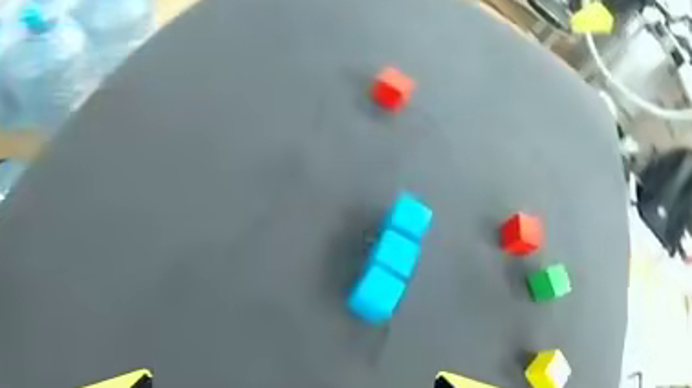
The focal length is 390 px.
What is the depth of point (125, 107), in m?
0.34
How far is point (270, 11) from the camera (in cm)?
42.8
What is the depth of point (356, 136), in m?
0.37
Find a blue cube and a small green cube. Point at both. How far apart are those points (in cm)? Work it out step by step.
Blue cube: at (374, 301), depth ≈ 27.5 cm
Small green cube: at (550, 282), depth ≈ 31.3 cm
Offset in the image plane ≈ 19.1 cm
Depth offset = 31.3 − 27.5 = 3.8 cm
Distance = √(offset in the image plane² + depth offset²) = √(19.1² + 3.8²) = 19.5 cm
